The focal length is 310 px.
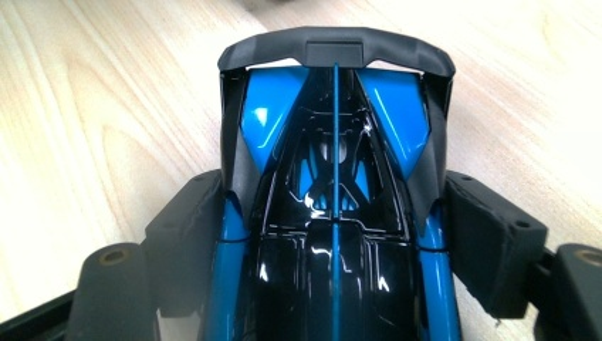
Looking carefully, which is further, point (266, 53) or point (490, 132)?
point (490, 132)

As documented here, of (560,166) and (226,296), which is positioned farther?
(560,166)

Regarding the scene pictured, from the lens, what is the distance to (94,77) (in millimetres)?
131

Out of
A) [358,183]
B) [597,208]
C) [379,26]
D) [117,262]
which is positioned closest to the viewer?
[117,262]

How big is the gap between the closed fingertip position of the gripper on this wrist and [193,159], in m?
0.051

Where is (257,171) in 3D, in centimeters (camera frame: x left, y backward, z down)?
(1.1, -7.8, 0.0)

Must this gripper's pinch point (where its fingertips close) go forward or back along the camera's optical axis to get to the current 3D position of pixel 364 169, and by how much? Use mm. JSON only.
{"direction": "back", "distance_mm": 34}

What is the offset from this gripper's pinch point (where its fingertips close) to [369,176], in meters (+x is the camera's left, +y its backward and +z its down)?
(-0.009, 0.034, -0.005)

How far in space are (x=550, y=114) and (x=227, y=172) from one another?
12.8cm

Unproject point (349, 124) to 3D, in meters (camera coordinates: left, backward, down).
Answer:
(-0.013, -0.080, -0.012)

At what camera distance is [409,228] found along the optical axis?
0.074m

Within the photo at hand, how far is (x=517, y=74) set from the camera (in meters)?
0.129

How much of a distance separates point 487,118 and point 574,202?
4.2cm

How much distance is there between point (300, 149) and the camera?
8.0 cm

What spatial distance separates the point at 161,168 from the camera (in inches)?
4.58

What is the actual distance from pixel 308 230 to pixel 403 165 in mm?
28

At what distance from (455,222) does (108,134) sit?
12.6cm

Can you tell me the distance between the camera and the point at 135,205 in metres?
0.112

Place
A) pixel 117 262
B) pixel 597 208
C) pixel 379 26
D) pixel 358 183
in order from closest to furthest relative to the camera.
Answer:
pixel 117 262 → pixel 358 183 → pixel 597 208 → pixel 379 26

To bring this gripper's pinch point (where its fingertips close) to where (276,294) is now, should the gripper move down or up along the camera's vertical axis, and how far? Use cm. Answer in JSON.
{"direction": "down", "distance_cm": 2.3}

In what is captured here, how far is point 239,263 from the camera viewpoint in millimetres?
74

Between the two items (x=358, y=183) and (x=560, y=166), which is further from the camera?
(x=560, y=166)

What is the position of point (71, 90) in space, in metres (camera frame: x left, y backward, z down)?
(0.097, -0.129, -0.034)

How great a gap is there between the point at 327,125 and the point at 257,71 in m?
0.024

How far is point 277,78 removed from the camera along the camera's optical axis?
0.082m

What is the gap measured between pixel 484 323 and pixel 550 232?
4.1 cm

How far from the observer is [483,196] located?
0.074 meters
